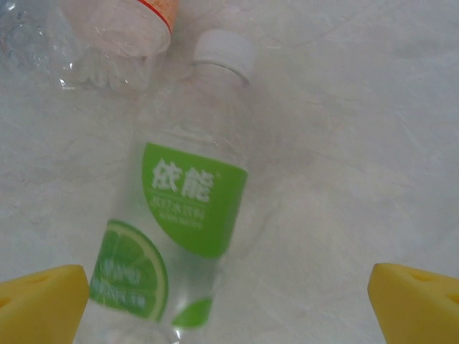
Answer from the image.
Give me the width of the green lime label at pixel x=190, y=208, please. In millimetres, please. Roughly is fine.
Roughly 41 millimetres
